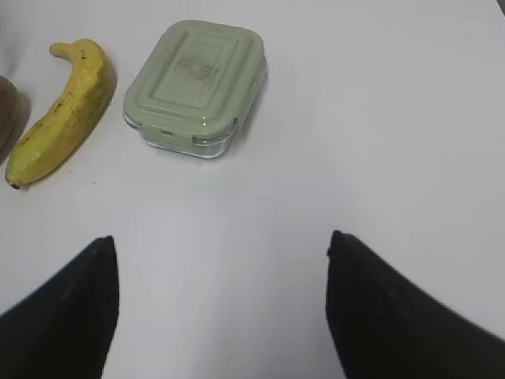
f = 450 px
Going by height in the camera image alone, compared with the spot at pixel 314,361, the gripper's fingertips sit higher.
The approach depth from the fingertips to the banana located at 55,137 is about 29.1 centimeters.
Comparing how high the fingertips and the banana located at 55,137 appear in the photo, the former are lower.
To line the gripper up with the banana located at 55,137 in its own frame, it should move 14.6 centimeters left and 6.7 centimeters down.
